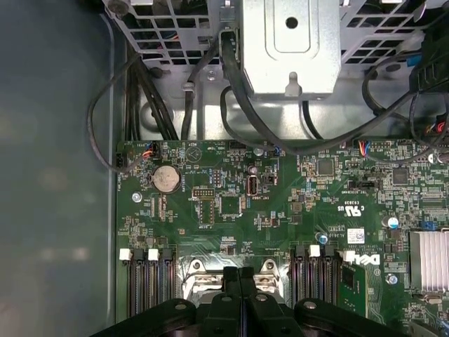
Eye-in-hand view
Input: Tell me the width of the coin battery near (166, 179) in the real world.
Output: 0.9 in
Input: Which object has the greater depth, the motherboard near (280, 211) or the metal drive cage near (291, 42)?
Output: the motherboard
